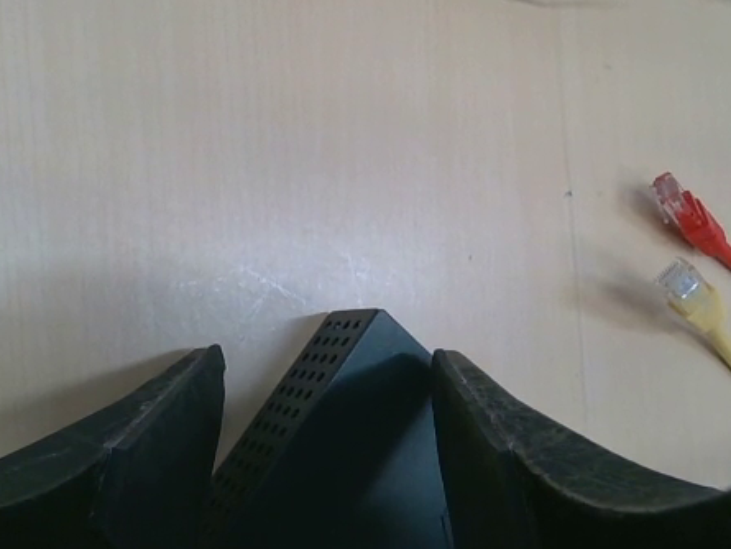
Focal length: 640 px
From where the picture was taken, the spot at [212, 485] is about 142 millimetres away.
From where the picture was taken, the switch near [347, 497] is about 137 millimetres away.
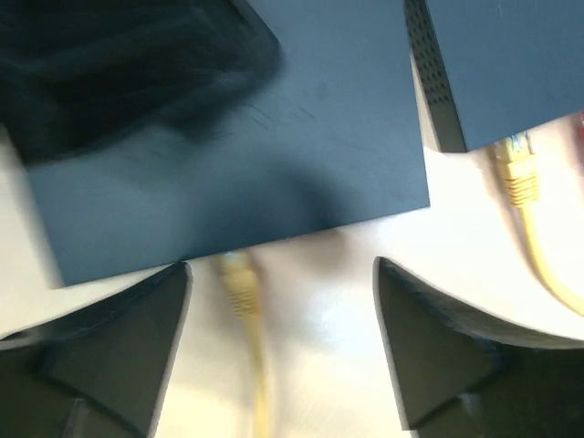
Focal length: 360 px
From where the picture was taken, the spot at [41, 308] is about 167 millimetres away.
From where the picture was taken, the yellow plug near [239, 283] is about 169 millimetres away.
